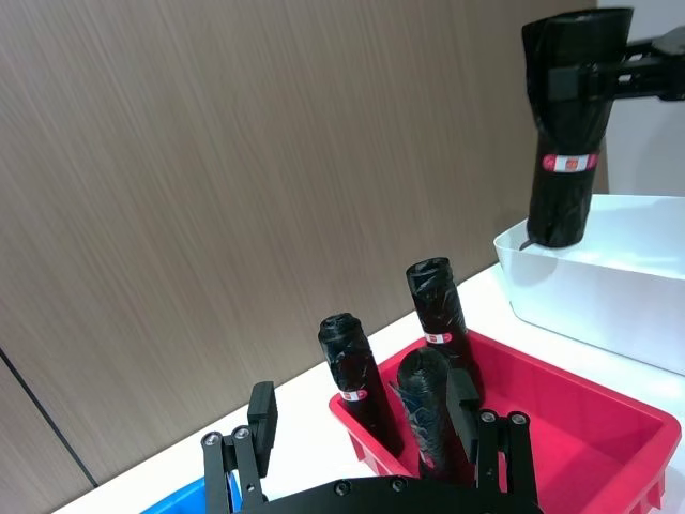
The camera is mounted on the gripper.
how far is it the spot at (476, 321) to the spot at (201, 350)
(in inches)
I get 15.1 inches.
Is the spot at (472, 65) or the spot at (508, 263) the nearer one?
The spot at (508, 263), by the look of it.
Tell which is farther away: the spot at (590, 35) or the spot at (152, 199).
the spot at (152, 199)
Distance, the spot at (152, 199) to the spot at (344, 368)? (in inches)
Somewhere around 11.7 inches.
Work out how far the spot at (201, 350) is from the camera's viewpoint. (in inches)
It's about 21.5 inches away.
